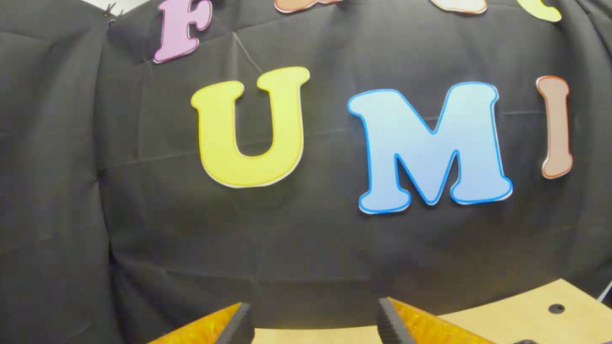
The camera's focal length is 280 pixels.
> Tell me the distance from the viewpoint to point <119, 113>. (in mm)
836
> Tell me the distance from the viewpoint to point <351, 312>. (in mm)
669
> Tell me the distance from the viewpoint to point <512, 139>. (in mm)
566
